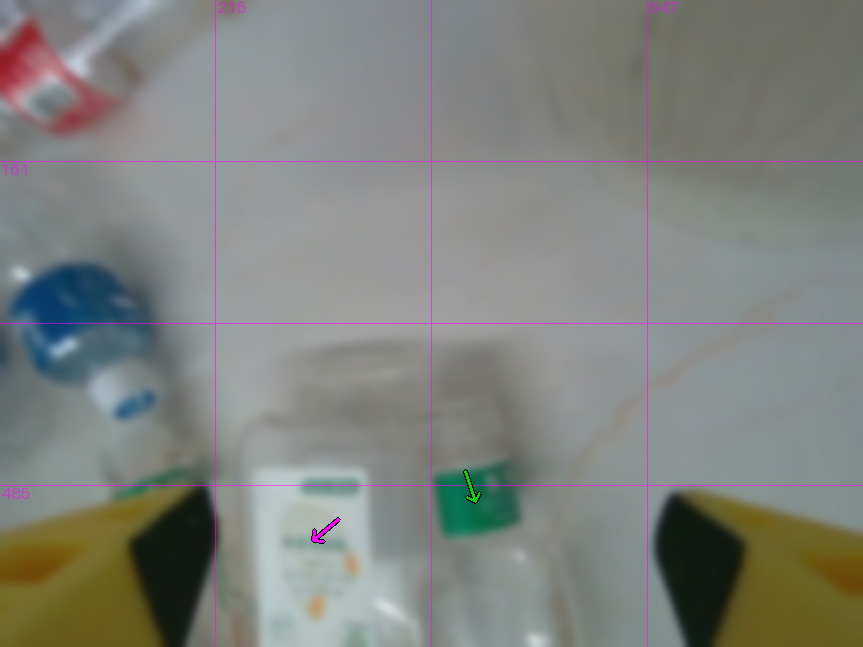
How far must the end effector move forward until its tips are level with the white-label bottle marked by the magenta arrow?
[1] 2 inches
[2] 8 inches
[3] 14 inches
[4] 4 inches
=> 4
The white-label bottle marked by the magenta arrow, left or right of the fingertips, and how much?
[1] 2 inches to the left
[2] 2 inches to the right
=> 1
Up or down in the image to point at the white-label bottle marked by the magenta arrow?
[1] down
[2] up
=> 1
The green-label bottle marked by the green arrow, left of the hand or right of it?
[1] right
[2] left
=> 1
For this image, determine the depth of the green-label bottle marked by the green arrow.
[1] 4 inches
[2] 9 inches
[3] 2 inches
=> 2
